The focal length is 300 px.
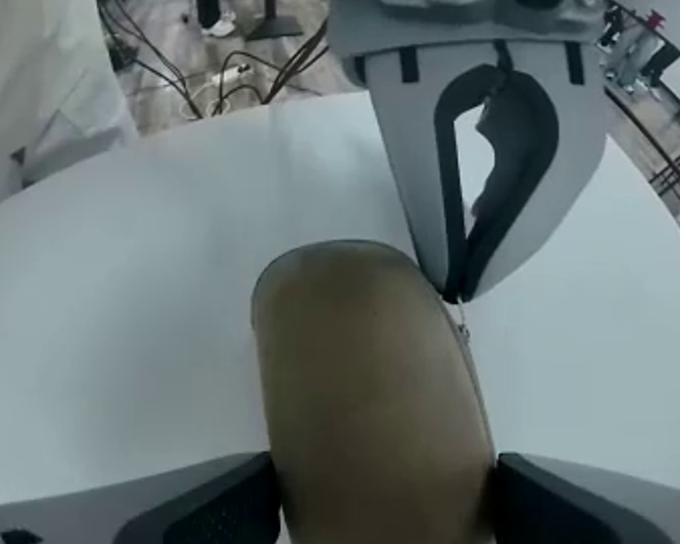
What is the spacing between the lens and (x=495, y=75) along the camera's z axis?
0.095 meters

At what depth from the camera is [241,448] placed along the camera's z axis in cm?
11.8

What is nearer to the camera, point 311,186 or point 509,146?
point 509,146

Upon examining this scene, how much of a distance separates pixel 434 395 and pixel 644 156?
303.6 centimetres

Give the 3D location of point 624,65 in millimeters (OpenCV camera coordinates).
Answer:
(2933, -2402, 2133)

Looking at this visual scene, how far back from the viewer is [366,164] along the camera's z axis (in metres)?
0.197

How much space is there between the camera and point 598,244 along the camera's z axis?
0.186m

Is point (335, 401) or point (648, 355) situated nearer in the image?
point (335, 401)

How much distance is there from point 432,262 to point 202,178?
150 mm

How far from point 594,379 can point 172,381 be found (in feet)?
0.760

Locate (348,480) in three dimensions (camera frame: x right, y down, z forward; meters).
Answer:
(0.000, 0.053, 0.068)

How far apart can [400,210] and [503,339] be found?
9.8 centimetres

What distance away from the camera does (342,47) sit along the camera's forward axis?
0.337 ft

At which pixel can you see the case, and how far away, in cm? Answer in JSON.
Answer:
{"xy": [370, 448], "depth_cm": 7.0}

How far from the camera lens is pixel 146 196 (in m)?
0.176

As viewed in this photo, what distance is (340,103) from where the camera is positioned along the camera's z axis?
8.89 inches

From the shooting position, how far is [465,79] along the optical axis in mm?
97

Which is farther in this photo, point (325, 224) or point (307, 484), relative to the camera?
point (325, 224)
